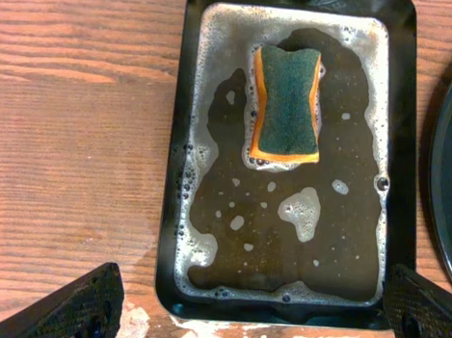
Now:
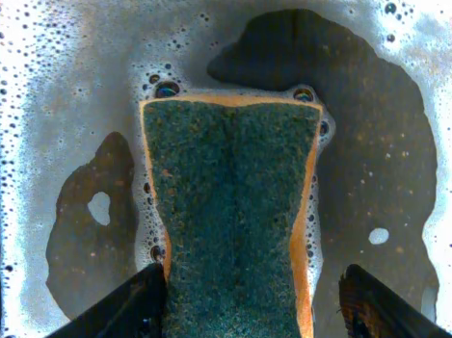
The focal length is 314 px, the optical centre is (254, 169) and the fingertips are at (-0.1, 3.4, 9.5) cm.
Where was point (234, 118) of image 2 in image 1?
[291, 54]
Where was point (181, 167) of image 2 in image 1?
[273, 66]
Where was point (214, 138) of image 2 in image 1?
[284, 58]
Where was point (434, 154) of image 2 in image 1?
[367, 83]
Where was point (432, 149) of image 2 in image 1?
[366, 82]
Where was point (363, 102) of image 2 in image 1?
[337, 63]
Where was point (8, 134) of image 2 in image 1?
[199, 65]
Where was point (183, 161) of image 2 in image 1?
[274, 64]
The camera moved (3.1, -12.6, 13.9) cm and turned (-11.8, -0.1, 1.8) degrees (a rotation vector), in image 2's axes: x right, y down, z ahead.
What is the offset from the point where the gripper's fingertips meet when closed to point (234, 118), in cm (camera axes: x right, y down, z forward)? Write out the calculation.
Match in image 1: (291, 54)
Lens distortion: small
With the camera's turn undone = (291, 54) rotated by (11.8, 0.1, -1.8) degrees = (290, -28)
Parallax in y = -28 − 118 = -146 px
Pixels from centre = -28 − 169 = -197 px
Depth = (focal length × move down − pixels from centre × move ahead) ÷ parallax = (314 × (-12.6) − (-197) × 13.9) ÷ (-146) = (-3956.4 − (-2738.3)) ÷ (-146) = -1218.1 ÷ (-146) = 8.3 cm
Right of the camera = (x − centre x) × depth ÷ focal length = (234 − 254) × 8.3 ÷ 314 = -0.5 cm
Down from the camera = (y − centre y) × depth ÷ focal length = (118 − 169) × 8.3 ÷ 314 = -1.3 cm
From the fingertips = (right, down, depth) − fingertips = (-0.5, -1.3, 8.3) − (-0.1, 3.4, 9.5) = (-0.4, -4.7, -1.2) cm
Between the fingers? no
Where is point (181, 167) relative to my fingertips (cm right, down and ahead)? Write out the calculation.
Match in image 1: (273, 66)
Lens distortion: small
With the camera's turn undone = (273, 66) rotated by (11.8, 0.1, -1.8) degrees = (271, -13)
Parallax in y = -13 − 167 = -180 px
Pixels from centre = -13 − 169 = -182 px
Depth = (focal length × move down − pixels from centre × move ahead) ÷ parallax = (314 × (-12.6) − (-182) × 13.9) ÷ (-180) = (-3956.4 − (-2529.8)) ÷ (-180) = -1426.6 ÷ (-180) = 7.9 cm
Right of the camera = (x − centre x) × depth ÷ focal length = (181 − 254) × 7.9 ÷ 314 = -1.8 cm
Down from the camera = (y − centre y) × depth ÷ focal length = (167 − 169) × 7.9 ÷ 314 = -0.1 cm
From the fingertips = (right, down, depth) − fingertips = (-1.8, -0.1, 7.9) − (-0.1, 3.4, 9.5) = (-1.7, -3.5, -1.6) cm
Between the fingers? no
